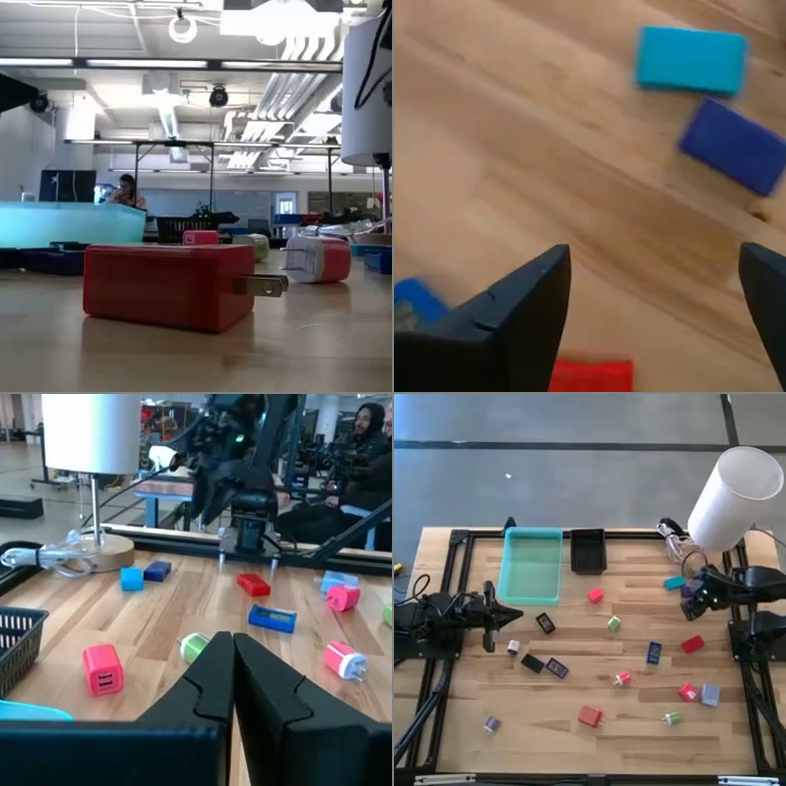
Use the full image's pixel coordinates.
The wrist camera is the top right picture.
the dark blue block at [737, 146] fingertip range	11.7 cm.
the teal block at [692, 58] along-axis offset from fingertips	12.2 cm.
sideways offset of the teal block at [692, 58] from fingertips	2.6 cm right.
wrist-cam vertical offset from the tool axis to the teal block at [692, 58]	5.9 cm up.
